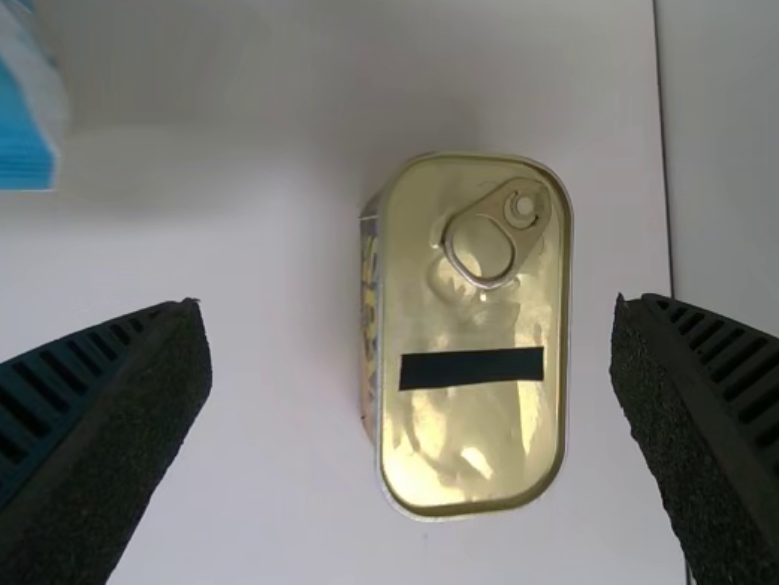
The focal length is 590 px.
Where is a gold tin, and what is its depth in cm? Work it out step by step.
Pixel: (474, 308)
Edges: (466, 154), (466, 513)
Apparent size = 513 - 154 = 359 px
Actual size ≈ 9.2 cm
Distance = focal length · actual size / apparent size = 590 · 9.2 / 359 = 15.1 cm
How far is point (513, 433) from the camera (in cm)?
15.2
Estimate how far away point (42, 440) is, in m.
0.073
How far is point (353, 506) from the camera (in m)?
0.202
